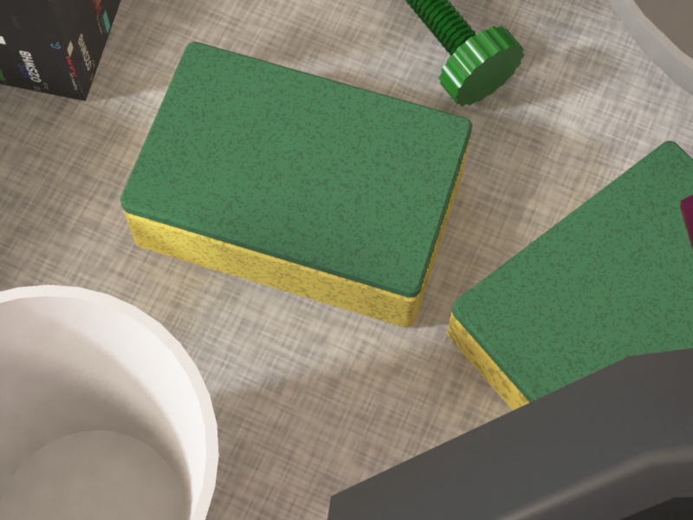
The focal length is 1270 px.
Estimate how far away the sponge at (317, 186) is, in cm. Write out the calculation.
Actual size ≈ 9.7 cm
Opposite edges: (147, 135), (445, 226)
Size in pixels = √((445 − 147)² + (226 − 135)²) = 312 px
Distance = focal length × actual size / size in pixels = 1270 × 9.7 / 312 = 39.5 cm
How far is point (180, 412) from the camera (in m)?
0.339
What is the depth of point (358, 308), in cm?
40.2
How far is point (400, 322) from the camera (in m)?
0.402
